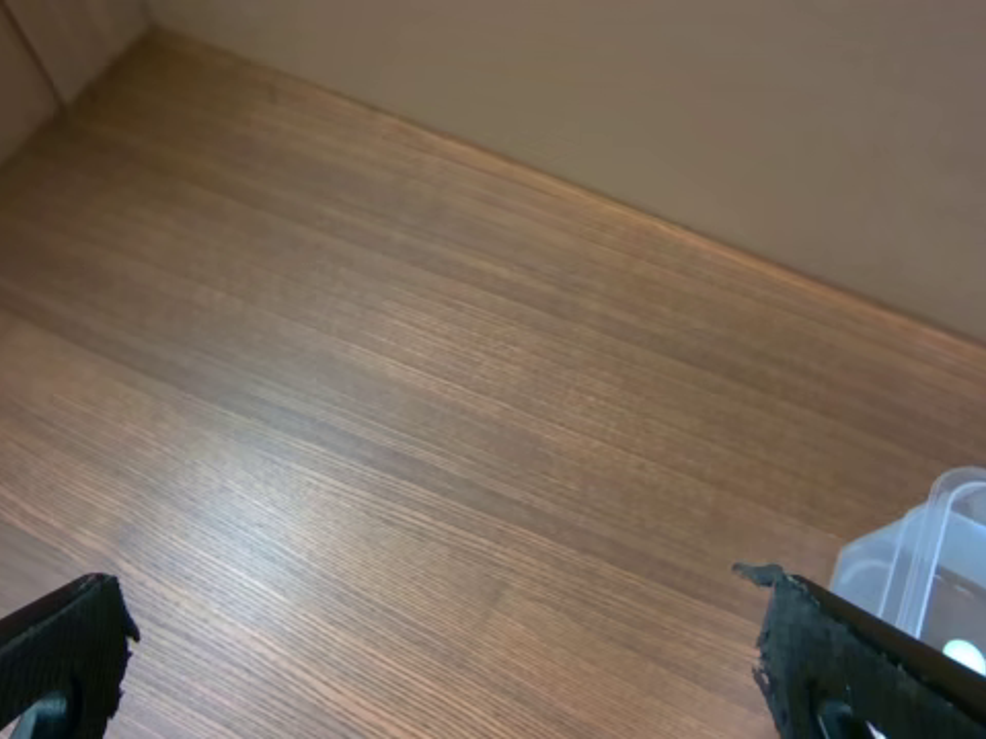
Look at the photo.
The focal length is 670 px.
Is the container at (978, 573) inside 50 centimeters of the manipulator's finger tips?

yep

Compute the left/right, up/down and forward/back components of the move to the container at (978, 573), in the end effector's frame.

right 28.4 centimeters, down 18.1 centimeters and forward 19.9 centimeters

